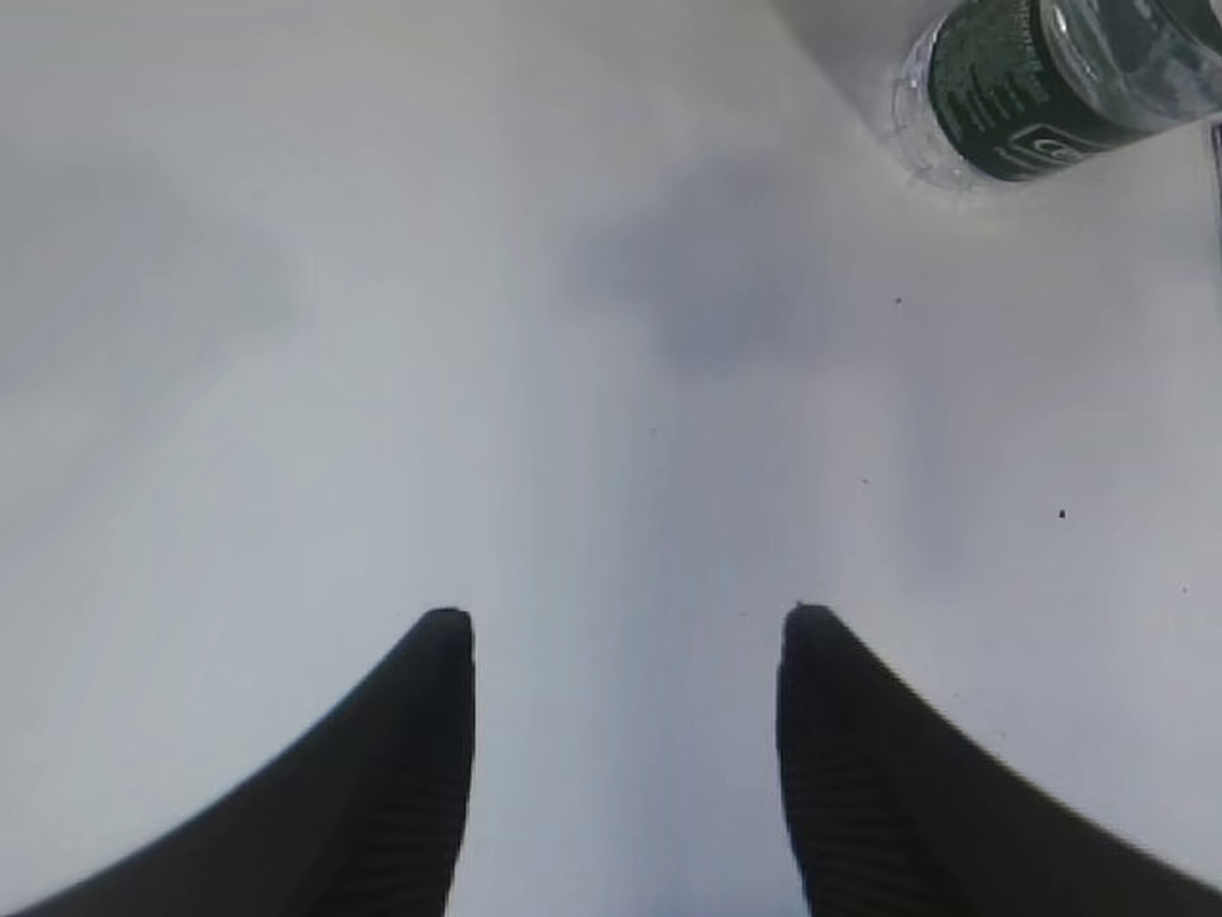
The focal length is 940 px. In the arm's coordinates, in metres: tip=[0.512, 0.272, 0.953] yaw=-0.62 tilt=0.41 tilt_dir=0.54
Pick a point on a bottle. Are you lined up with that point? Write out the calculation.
Bottle: at (1016, 90)
Spot straight below the gripper: (522, 532)
Error right in the picture ≈ 0.124 m
Error up in the picture ≈ 0.123 m
Picture right, in the arm's axes = (cos(yaw), sin(yaw)) = (cos(-0.62), sin(-0.62)) = (0.814, -0.581)
Picture up, in the arm's axes = (-sin(yaw), cos(yaw)) = (0.581, 0.814)
Move = error right × picture right + error up × picture up = 0.124 × (0.814, -0.581) + 0.123 × (0.581, 0.814) = (0.172, 0.028) m
Goal = tip + move = (0.512, 0.272) + (0.172, 0.028) = (0.684, 0.300) m
Distance to move = √(0.172² + 0.028²) = 0.174 m
Lined up (within 0.02 m)? 0.174 ≥ 0.02, so no
